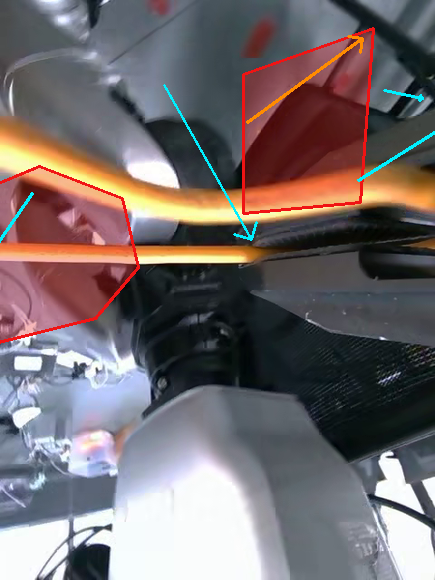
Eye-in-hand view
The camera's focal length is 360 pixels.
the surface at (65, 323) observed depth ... 0.45m
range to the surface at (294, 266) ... 0.07m
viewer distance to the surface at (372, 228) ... 0.06m
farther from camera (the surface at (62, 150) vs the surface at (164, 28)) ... the surface at (164, 28)
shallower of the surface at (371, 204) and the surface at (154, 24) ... the surface at (371, 204)
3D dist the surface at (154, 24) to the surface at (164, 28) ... 0.02m
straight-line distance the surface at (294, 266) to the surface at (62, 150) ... 0.05m
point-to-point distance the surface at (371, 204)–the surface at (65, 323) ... 0.45m
